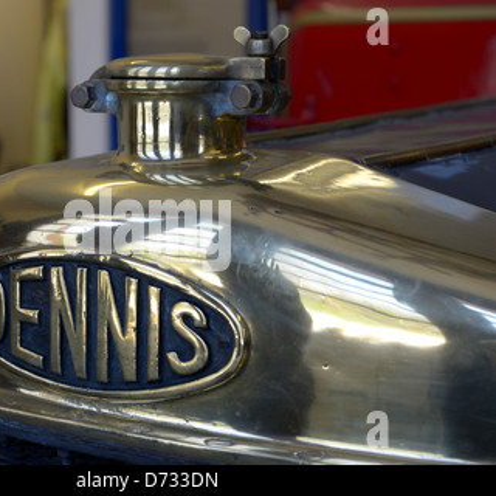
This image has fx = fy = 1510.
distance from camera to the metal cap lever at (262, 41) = 88.1 cm
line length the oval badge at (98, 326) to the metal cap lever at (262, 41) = 19.7 cm
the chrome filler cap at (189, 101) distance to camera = 87.6 cm
